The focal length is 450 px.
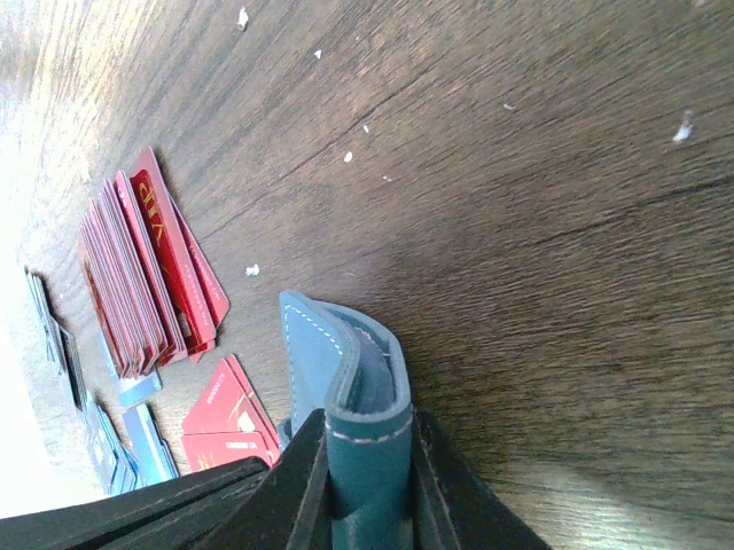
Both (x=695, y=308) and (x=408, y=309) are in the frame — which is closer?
(x=695, y=308)

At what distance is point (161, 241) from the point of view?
196 millimetres

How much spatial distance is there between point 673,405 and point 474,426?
0.138ft

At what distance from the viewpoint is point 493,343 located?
96 millimetres

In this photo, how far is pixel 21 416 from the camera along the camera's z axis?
640mm

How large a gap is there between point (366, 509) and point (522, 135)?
7.0cm

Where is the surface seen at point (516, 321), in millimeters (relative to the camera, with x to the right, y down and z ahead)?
(31, 10, 91)

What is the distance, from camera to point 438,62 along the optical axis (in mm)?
91

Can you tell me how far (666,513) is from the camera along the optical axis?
3.11 inches

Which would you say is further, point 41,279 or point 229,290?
point 41,279

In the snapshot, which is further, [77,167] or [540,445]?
[77,167]

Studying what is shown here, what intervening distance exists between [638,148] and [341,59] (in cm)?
7.0

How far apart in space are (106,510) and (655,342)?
10.7 centimetres

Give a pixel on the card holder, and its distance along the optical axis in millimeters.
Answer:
(343, 385), 71 millimeters

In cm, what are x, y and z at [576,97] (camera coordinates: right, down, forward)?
(3.6, -3.0, 7.5)

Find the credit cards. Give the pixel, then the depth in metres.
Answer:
(145, 275), 0.208 metres

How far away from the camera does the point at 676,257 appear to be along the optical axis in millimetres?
70

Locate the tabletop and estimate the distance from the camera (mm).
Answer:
[540, 173], 82 mm

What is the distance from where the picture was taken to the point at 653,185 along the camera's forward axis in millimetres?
70

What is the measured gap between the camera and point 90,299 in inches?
11.96
